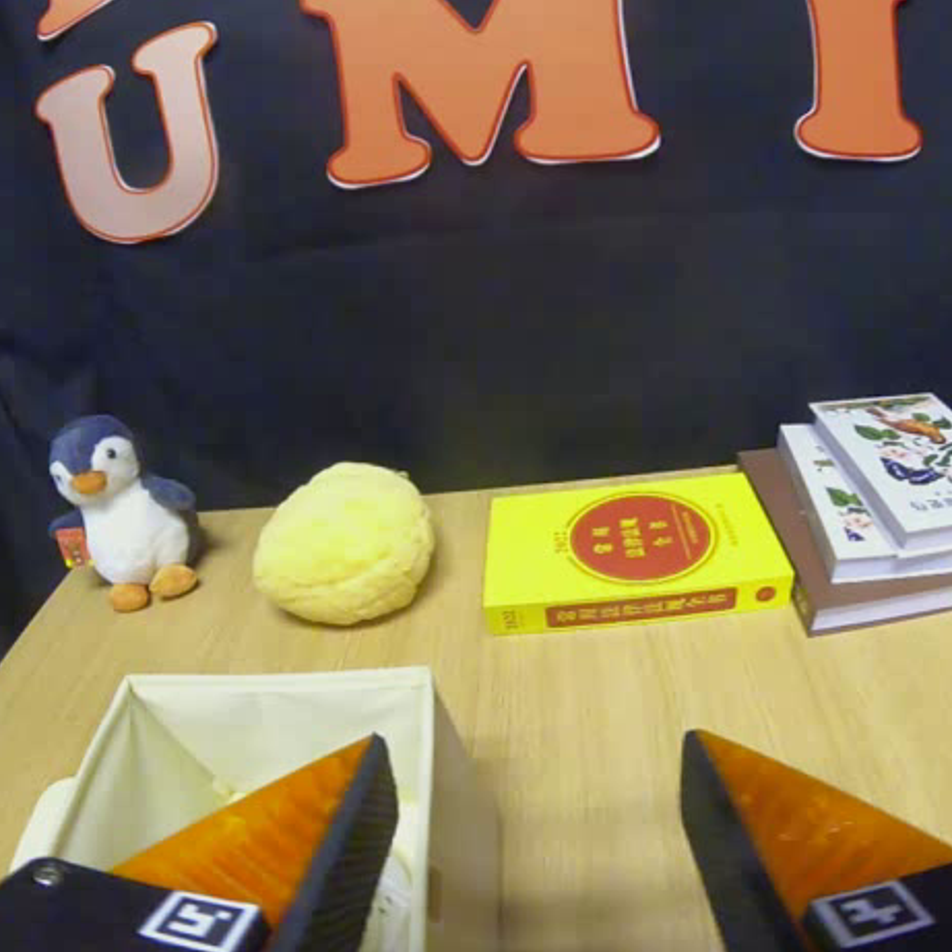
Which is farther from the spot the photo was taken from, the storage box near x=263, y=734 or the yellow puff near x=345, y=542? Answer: yellow puff
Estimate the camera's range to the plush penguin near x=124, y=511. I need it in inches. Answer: 23.6
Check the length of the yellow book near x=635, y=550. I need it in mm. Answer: 254
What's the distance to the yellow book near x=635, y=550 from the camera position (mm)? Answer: 568
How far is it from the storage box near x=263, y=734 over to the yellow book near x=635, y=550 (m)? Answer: 0.347
